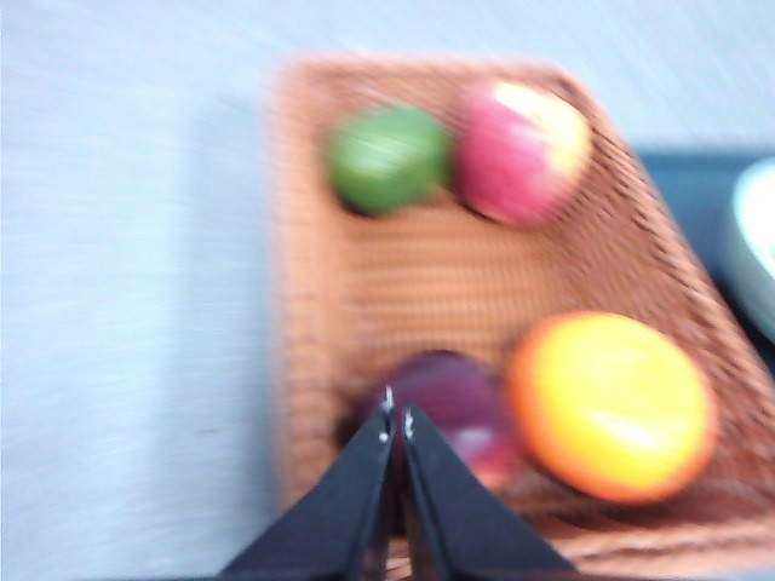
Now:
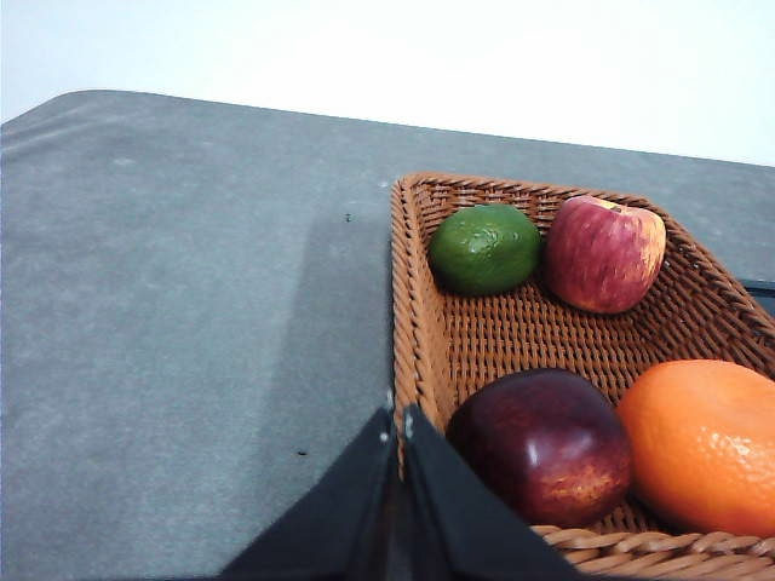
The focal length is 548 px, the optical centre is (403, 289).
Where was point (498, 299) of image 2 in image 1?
[407, 214]
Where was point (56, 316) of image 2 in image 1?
out of view
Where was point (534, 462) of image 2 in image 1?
hidden
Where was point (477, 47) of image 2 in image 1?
out of view
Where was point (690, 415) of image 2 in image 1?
[572, 392]
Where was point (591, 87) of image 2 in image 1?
out of view
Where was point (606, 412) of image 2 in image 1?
[488, 405]
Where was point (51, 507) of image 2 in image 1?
out of view
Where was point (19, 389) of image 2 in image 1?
out of view
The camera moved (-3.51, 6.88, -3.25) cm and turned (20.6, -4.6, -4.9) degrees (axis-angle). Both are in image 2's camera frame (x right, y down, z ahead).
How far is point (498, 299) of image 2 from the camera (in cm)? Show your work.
Match in image 1: (407, 214)
Lens distortion: small
With the camera's turn undone = (407, 214) rotated by (-20.6, 4.6, 4.9) degrees = (450, 416)
Shift in y = 416 - 299 = 117 px
Pixels from centre = 416 - 289 = 127 px
Depth = (focal length * move down - pixels from centre * move ahead) / shift = (548 * 6.88 - 127 * (-3.25)) / 117 = (3770.24 - (-412.75)) / 117 = 4182.99 / 117 = 35.8 cm
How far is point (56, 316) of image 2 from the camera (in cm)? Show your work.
Match in image 1: out of view, so can't triangulate
Depth by eye: about 31.5 cm
